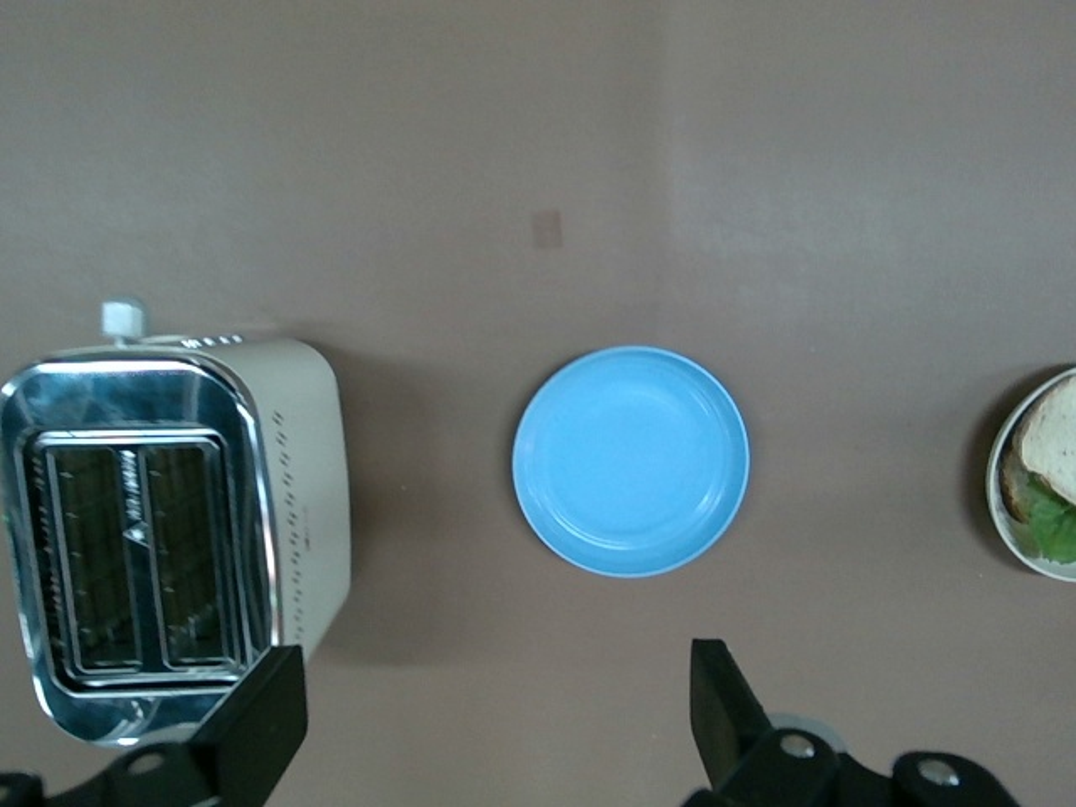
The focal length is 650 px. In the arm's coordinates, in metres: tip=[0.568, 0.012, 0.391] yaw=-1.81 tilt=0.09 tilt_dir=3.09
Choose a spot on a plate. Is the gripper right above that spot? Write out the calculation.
Plate: at (629, 454)
Going straight down, the gripper lands at: (523, 404)
Offset right in the picture ≈ 0.090 m
Offset up in the picture ≈ -0.045 m
Picture right, in the arm's axes = (cos(yaw), sin(yaw)) = (cos(-1.81), sin(-1.81)) = (-0.237, -0.972)
Picture up, in the arm's axes = (-sin(yaw), cos(yaw)) = (0.972, -0.237)
Move = offset right · picture right + offset up · picture up = 0.090 · (-0.237, -0.972) + (-0.045) · (0.972, -0.237) = (-0.065, -0.077) m
Target = tip + move = (0.568, 0.012) + (-0.065, -0.077) = (0.503, -0.065) m
Distance to move = √((-0.065)² + (-0.077)²) = 0.101 m
Lined up (within 0.02 m)? 0.101 ≥ 0.02, so no
